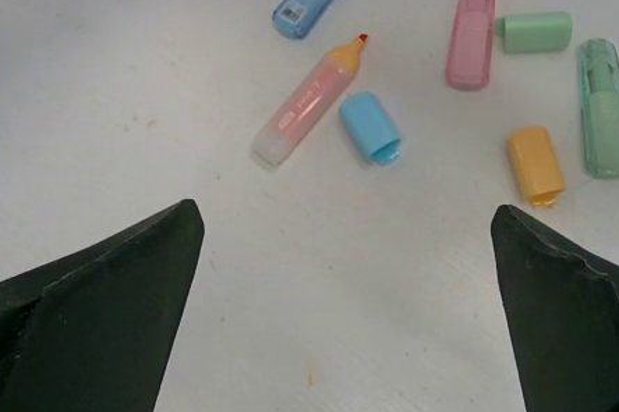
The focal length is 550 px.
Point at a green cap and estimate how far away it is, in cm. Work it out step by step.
Location: (545, 31)
Endpoints: (497, 32), (570, 32)
Size in the image = 570 - 497 = 73 px
Real size ~ 4.3 cm
Distance = focal length * real size / size in the image = 550 * 4.3 / 73 = 32.4 cm
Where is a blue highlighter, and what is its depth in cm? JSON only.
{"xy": [304, 6], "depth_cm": 36.6}
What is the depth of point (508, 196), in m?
0.317
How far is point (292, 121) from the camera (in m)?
0.342
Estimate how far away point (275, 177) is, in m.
0.346
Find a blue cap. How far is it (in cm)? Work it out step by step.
Location: (372, 131)
Endpoints: (352, 97), (391, 162)
Size in the image = sqrt((391 - 352)**2 + (162 - 97)**2) = 76 px
Real size ~ 4.7 cm
Distance = focal length * real size / size in the image = 550 * 4.7 / 76 = 34.0 cm
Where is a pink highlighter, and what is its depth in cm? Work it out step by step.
Location: (469, 66)
Endpoints: (454, 26), (492, 30)
Size in the image = sqrt((492 - 454)**2 + (30 - 26)**2) = 38 px
Real size ~ 2.4 cm
Distance = focal length * real size / size in the image = 550 * 2.4 / 38 = 34.7 cm
